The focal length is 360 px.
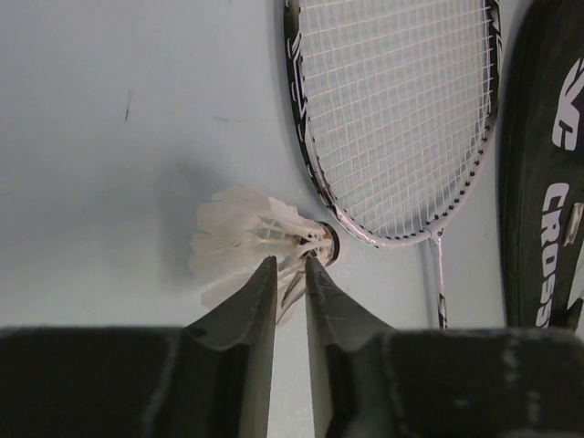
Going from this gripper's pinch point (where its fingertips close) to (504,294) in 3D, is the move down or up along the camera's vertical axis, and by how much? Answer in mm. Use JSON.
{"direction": "down", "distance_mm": 67}

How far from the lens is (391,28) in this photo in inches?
8.35

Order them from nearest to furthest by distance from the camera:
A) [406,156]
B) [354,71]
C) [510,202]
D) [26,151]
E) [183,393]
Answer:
[183,393] < [26,151] < [354,71] < [406,156] < [510,202]

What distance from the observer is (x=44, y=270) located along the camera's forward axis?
0.138 metres

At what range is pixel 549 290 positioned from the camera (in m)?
0.471

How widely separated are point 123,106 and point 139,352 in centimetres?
13.4

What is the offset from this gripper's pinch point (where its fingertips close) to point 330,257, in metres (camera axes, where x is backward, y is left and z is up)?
(-0.039, -0.021, -0.001)

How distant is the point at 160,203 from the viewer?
0.158m

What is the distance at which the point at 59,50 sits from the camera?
125mm

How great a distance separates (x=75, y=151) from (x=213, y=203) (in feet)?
0.196

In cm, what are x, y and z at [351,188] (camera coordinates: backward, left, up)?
(-22.3, -3.5, 2.1)

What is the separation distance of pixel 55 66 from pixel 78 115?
1.7cm

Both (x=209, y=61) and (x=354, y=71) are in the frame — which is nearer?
(x=209, y=61)

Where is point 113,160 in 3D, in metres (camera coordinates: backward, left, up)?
(-0.143, 0.073, 0.025)

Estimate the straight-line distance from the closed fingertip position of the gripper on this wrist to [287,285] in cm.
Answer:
1.9

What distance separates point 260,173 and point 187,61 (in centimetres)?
6.1

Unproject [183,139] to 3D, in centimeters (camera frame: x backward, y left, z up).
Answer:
(-15.8, 4.9, 3.7)

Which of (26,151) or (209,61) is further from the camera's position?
(209,61)

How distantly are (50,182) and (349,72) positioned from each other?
158mm

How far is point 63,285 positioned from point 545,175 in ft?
1.438

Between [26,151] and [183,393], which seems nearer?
[183,393]

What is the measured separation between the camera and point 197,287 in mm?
178

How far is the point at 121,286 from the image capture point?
6.16 inches

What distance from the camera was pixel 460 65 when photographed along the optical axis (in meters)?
0.260

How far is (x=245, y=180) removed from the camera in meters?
0.180

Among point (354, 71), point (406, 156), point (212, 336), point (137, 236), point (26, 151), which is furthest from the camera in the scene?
point (406, 156)

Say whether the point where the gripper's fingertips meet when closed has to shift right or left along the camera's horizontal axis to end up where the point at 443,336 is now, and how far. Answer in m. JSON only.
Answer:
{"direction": "right", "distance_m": 0.016}
